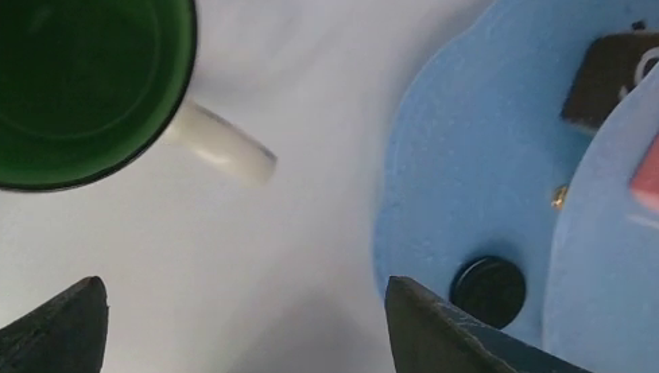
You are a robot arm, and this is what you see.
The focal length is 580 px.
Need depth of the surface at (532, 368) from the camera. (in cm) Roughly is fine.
9 cm
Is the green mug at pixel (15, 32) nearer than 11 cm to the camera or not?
No
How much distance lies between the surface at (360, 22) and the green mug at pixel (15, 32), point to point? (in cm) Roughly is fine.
17 cm
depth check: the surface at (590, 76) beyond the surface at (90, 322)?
Yes
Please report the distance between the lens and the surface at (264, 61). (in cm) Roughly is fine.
30 cm
